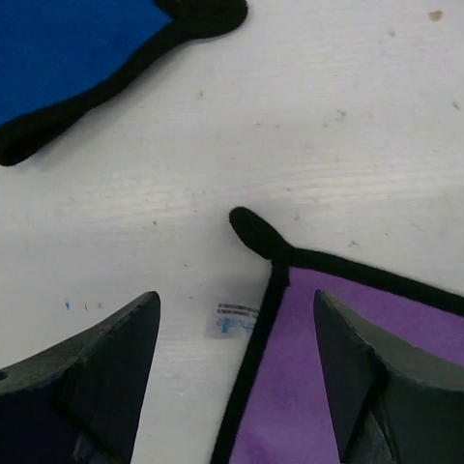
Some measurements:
how far is it the blue towel near x=30, y=65 to the small printed sticker near x=229, y=321
(A) 16 cm
(B) 29 cm
Answer:
A
